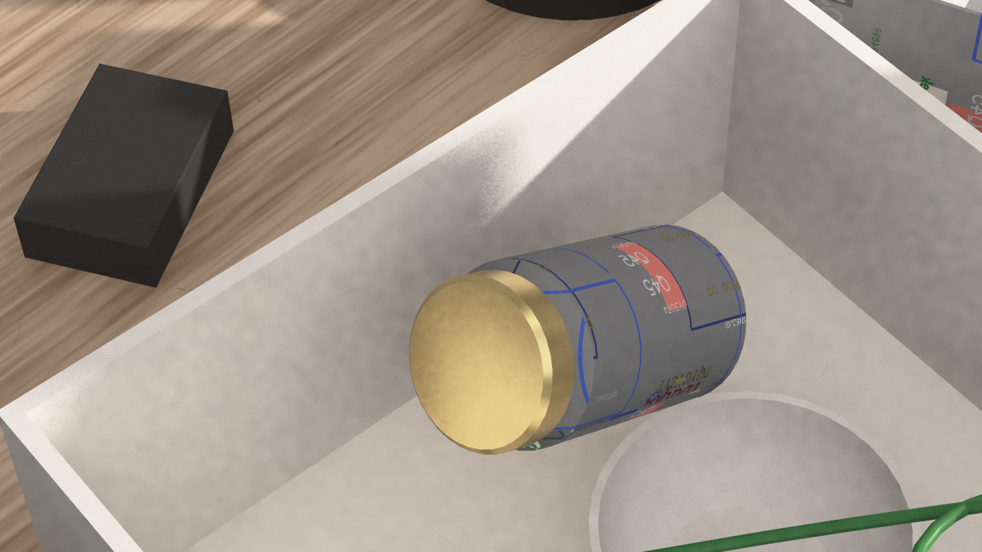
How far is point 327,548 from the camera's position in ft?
2.553

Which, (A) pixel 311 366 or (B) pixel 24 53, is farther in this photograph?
(B) pixel 24 53

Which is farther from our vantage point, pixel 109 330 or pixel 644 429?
pixel 109 330

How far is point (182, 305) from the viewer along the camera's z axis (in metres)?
0.696

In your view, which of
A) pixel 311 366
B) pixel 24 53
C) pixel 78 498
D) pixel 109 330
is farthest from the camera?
pixel 24 53

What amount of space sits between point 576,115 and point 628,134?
3.6 cm

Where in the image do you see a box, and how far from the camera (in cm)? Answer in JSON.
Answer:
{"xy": [125, 175], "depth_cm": 85.6}

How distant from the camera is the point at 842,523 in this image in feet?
2.288

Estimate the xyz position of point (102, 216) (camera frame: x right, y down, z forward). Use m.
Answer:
(-0.143, -0.022, 0.844)

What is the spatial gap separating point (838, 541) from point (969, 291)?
0.095 m

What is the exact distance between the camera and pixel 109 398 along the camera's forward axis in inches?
27.38

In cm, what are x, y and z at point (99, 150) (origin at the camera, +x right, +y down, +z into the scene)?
(-14.7, -4.7, 86.4)

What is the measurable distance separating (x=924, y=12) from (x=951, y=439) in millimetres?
150

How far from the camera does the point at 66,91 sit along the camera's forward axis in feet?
3.009

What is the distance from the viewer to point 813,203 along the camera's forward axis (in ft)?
2.709

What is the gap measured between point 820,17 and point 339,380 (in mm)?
202

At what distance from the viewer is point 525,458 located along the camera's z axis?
0.800 metres

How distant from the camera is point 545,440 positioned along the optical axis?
2.331 ft
